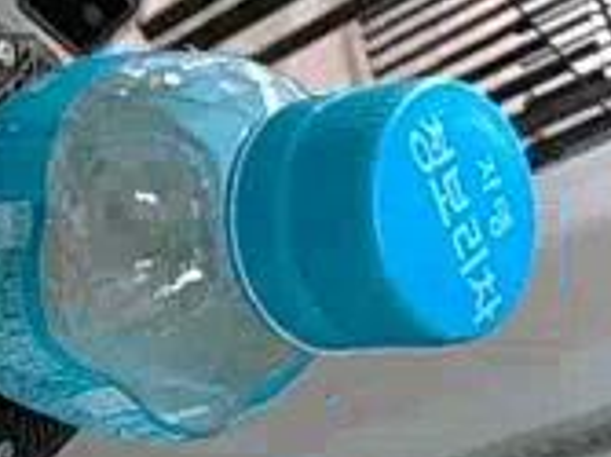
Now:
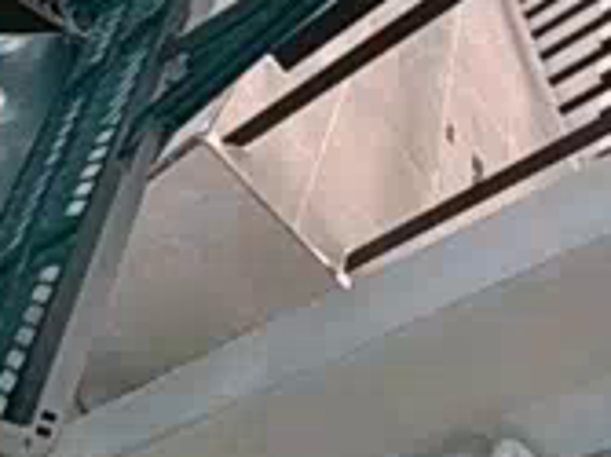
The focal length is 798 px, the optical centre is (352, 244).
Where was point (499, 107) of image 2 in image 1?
hidden
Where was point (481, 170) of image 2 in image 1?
hidden
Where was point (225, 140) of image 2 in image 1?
hidden
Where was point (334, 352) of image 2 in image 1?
hidden
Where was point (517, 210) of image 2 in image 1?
hidden
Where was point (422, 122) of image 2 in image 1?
hidden
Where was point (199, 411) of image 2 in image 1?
out of view
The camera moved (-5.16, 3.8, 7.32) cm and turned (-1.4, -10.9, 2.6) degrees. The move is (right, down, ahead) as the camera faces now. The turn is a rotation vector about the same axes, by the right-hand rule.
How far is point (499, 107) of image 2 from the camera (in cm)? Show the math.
Same point in image 1: hidden, so can't triangulate
Depth by eye ≈ 250.6 cm
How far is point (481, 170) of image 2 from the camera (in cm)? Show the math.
Same point in image 1: hidden, so can't triangulate
Depth by eye ≈ 206.5 cm
